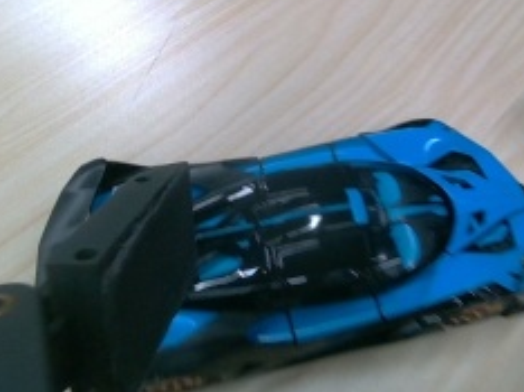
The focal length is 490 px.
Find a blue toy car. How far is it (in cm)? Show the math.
Pixel: (363, 231)
Edge pixels: (310, 148), (350, 348)
Apparent size = sqrt((350 - 310)**2 + (348 - 148)**2) = 204 px
Real size ~ 6.2 cm
Distance = focal length * real size / apparent size = 490 * 6.2 / 204 = 14.9 cm
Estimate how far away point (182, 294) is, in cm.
9.3
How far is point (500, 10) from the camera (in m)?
0.242
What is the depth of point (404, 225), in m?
0.144
